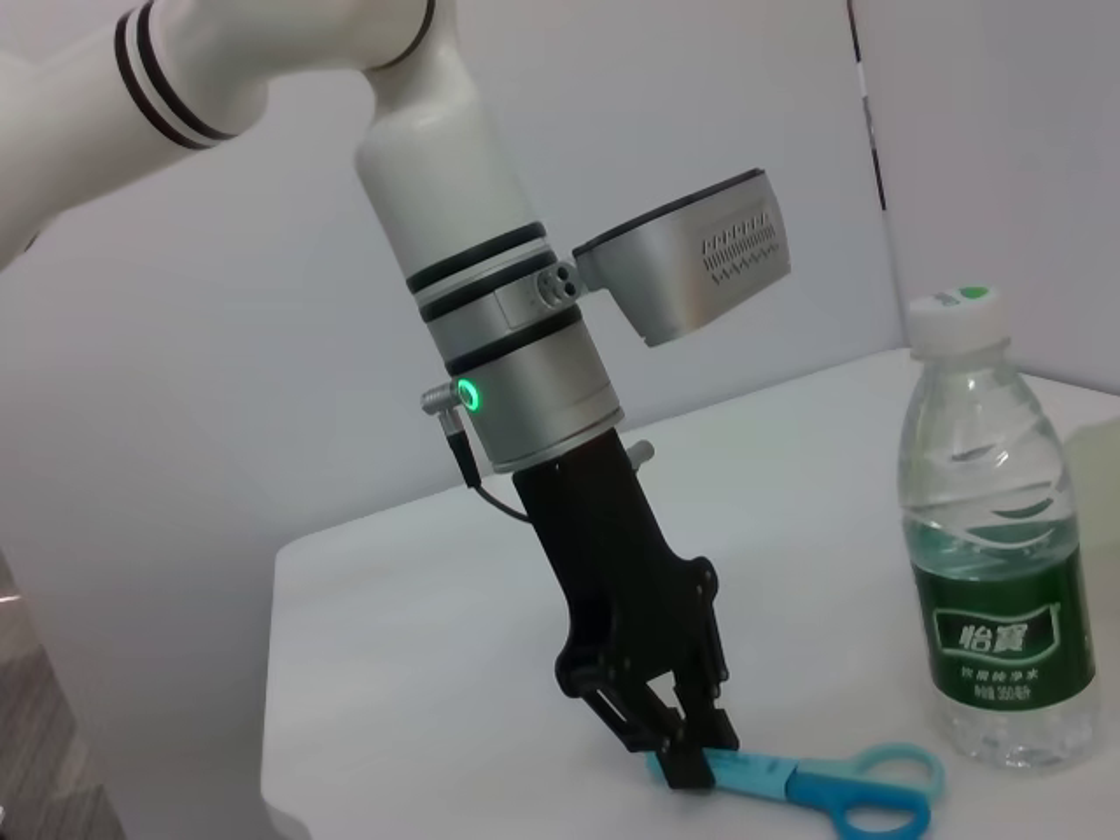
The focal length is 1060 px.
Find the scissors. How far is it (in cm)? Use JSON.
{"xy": [840, 781], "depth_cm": 41.4}
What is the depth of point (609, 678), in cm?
40.5
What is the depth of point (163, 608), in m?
0.926
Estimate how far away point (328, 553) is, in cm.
85.2
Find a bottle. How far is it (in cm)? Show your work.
Pixel: (984, 597)
Opposite edges: (948, 292), (1035, 767)
Apparent span = sqrt((1035 - 948)**2 + (767 - 292)**2) = 483 px
Actual span ~ 18.1 cm
Distance from the camera = focal length * actual span / apparent span = 1060 * 18.1 / 483 = 39.7 cm
